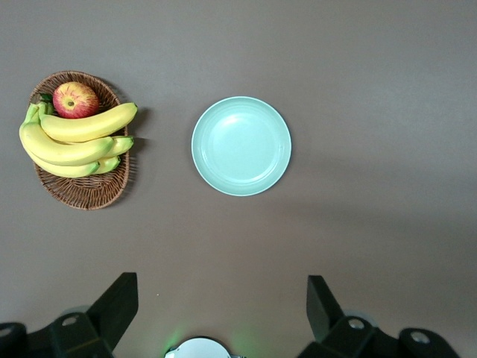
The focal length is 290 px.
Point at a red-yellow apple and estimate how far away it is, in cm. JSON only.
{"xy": [75, 99], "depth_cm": 52.2}
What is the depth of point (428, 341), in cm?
9.3
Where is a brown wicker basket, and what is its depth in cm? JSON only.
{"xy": [83, 190], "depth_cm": 62.5}
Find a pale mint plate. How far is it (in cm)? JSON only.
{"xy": [240, 145], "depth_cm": 59.4}
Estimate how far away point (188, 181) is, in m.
0.621
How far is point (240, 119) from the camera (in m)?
0.582
